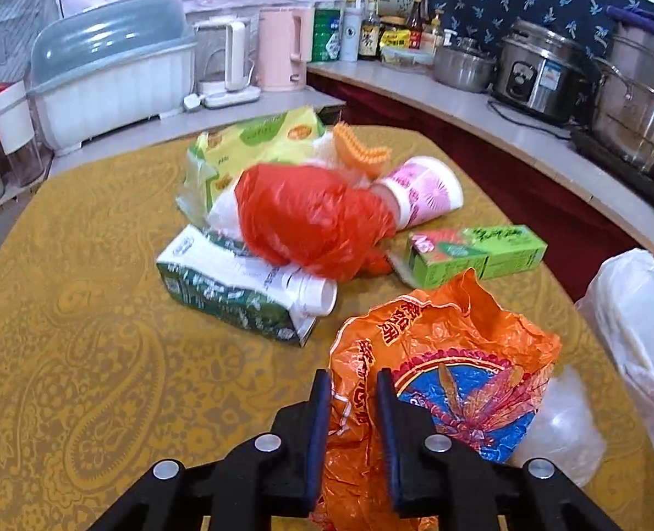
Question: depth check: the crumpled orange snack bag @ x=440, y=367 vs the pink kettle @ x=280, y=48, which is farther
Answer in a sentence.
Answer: Between the crumpled orange snack bag @ x=440, y=367 and the pink kettle @ x=280, y=48, the object deeper in the scene is the pink kettle.

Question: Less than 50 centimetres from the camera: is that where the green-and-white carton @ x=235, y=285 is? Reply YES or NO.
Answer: YES

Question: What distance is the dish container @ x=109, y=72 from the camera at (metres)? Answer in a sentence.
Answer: Measured from the camera, the dish container @ x=109, y=72 is 0.493 metres away.

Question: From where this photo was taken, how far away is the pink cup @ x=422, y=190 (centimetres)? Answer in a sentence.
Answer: Relative to the camera, the pink cup @ x=422, y=190 sits at a depth of 30.5 centimetres.

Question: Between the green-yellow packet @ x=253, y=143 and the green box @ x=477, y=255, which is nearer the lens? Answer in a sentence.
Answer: In this photo, of the green box @ x=477, y=255 and the green-yellow packet @ x=253, y=143, the one closer to the camera is the green box.

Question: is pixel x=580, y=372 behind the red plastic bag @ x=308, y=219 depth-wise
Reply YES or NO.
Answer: YES

